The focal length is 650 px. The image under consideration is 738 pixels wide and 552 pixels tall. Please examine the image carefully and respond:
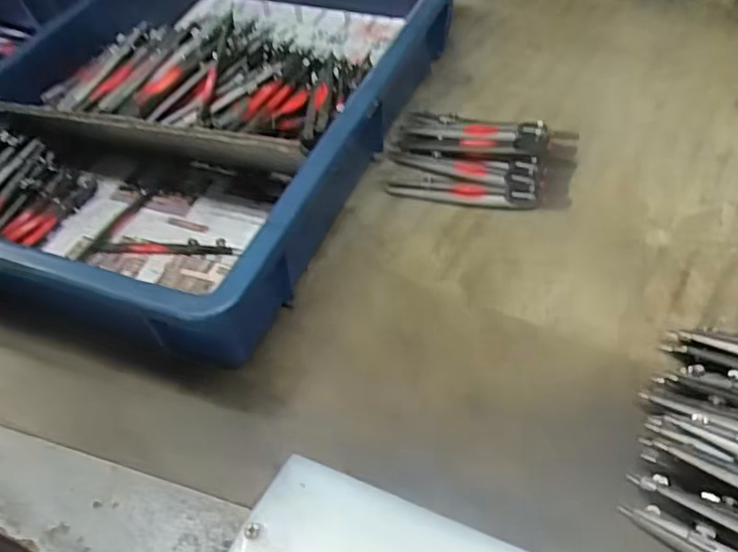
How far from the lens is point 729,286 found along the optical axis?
1.278 ft

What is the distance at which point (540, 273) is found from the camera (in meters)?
0.411

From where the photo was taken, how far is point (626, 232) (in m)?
0.423

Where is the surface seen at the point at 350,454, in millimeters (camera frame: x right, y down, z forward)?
(-10, 92, 334)

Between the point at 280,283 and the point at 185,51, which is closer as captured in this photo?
the point at 280,283

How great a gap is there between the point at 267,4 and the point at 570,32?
297 millimetres

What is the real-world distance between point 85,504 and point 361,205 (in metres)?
0.253

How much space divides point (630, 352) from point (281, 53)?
33.6 cm

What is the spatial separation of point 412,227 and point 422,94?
16.0 centimetres

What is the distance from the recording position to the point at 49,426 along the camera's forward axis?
364mm

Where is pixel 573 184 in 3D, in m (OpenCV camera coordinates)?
(0.143, -0.064, 0.455)

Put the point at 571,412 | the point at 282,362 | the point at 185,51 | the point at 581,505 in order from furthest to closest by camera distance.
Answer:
the point at 185,51 → the point at 282,362 → the point at 571,412 → the point at 581,505

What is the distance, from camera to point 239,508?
1.066 feet

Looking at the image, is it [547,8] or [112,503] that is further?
[547,8]

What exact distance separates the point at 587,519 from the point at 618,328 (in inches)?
4.69

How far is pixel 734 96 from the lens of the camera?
19.99 inches

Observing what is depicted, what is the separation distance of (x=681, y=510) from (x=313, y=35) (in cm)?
49.4

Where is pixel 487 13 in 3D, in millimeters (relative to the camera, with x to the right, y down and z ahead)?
(113, -250, 618)

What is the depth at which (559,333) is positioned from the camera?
0.380 m

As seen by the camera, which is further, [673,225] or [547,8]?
[547,8]

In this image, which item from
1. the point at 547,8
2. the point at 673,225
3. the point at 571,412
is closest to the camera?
the point at 571,412

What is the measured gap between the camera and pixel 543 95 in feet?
1.735

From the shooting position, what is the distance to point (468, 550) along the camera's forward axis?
11.71 inches
